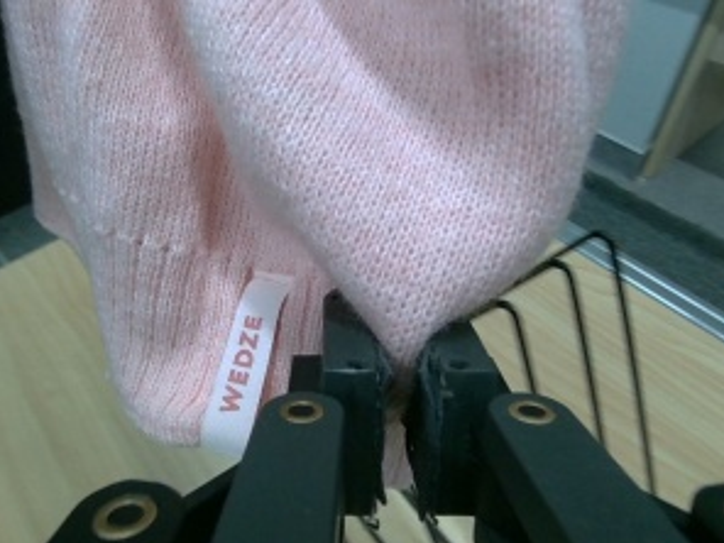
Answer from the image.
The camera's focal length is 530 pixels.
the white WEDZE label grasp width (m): 0.010
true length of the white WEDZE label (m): 0.041
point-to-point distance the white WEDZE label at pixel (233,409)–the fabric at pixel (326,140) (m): 0.062
